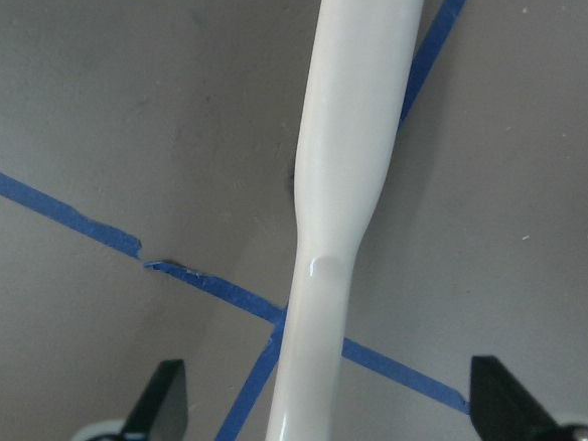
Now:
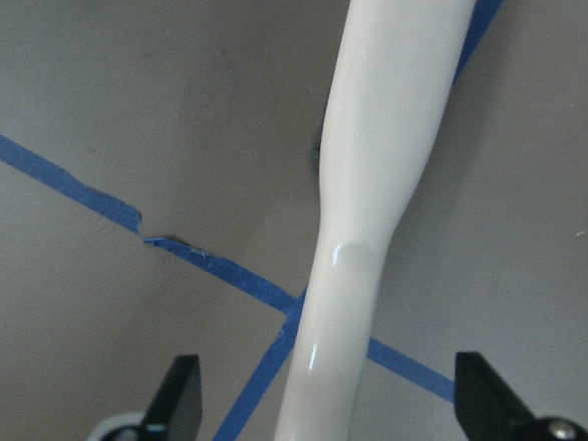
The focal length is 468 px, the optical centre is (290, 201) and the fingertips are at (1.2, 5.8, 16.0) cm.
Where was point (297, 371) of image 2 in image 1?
[283, 372]
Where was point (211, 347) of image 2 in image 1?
[208, 358]
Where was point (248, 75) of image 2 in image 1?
[229, 116]
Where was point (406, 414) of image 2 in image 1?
[385, 407]
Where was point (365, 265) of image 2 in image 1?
[337, 275]
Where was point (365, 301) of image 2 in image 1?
[339, 306]
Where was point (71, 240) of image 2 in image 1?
[79, 268]
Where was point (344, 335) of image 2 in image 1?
[322, 337]
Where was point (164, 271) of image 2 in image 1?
[163, 291]
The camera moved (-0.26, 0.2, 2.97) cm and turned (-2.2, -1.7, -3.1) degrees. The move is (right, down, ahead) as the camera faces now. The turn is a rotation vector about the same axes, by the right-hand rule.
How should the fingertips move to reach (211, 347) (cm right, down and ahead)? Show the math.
Same point in image 1: (208, 358)
Lens distortion: small
Without the rotation = (208, 358) rotated by (2.2, 1.7, 3.1) degrees = (215, 333)
Parallax in y = 333 - 347 = -14 px
Pixels from centre = 333 - 201 = 132 px
Depth = (focal length × move down - pixels from centre × move ahead) / parallax = (468 × 0.2 - 132 × 2.97) / (-14) = (93.6 - 392.04) / (-14) = -298.44 / (-14) = 21.3 cm
Right of the camera = (x - centre x) × depth / focal length = (211 - 290) × 21.3 / 468 = -3.6 cm
Down from the camera = (y - centre y) × depth / focal length = (347 - 201) × 21.3 / 468 = 6.6 cm
From the fingertips = (right, down, depth) - fingertips = (-3.6, 6.6, 21.3) - (1.2, 5.8, 16.0) = (-4.8, 0.8, 5.3) cm
Between the fingers? no
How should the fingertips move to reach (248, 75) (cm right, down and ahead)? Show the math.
Same point in image 1: (229, 116)
Lens distortion: small
Without the rotation = (229, 116) rotated by (2.2, 1.7, 3.1) degrees = (248, 95)
Parallax in y = 95 - 75 = 20 px
Pixels from centre = 95 - 201 = -106 px
Depth = (focal length × move down - pixels from centre × move ahead) / parallax = (468 × 0.2 - (-106) × 2.97) / 20 = (93.6 - (-314.82)) / 20 = 408.42 / 20 = 20.4 cm
Right of the camera = (x - centre x) × depth / focal length = (248 - 290) × 20.4 / 468 = -1.8 cm
Down from the camera = (y - centre y) × depth / focal length = (75 - 201) × 20.4 / 468 = -5.5 cm
From the fingertips = (right, down, depth) - fingertips = (-1.8, -5.5, 20.4) - (1.2, 5.8, 16.0) = (-3.0, -11.3, 4.4) cm
Between the fingers? no
